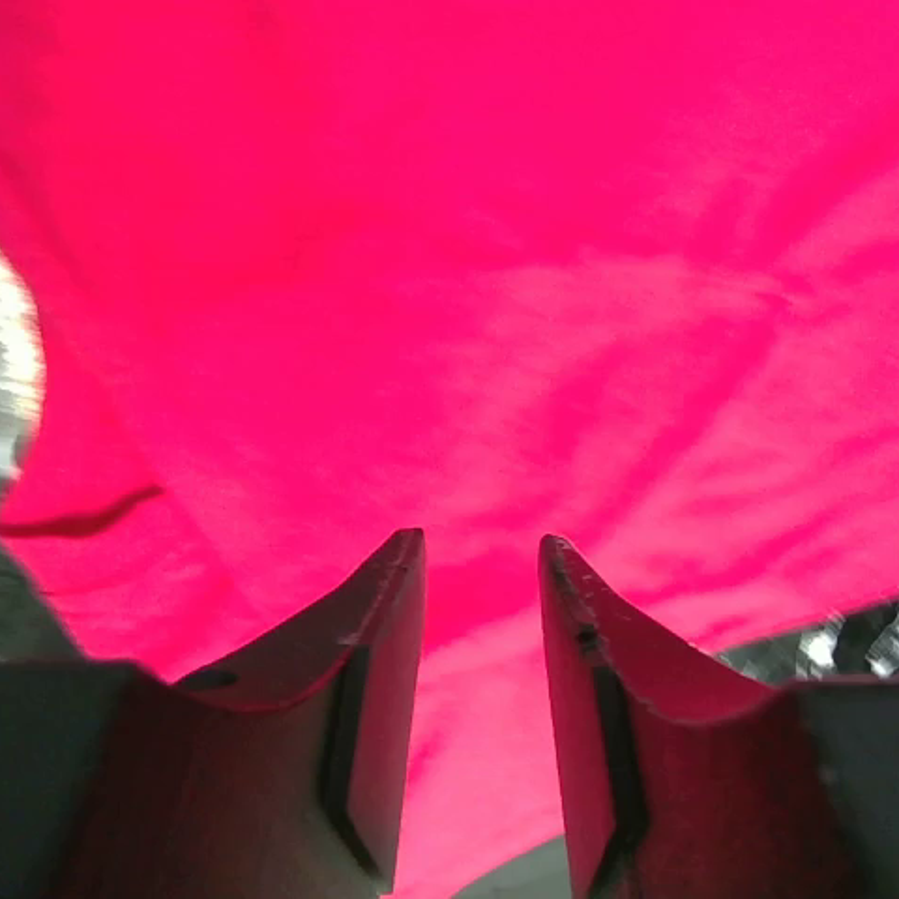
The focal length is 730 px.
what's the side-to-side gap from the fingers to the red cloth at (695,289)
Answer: Probably 6.9 centimeters to the right.
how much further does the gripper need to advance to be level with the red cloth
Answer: Close to 11.8 centimeters.
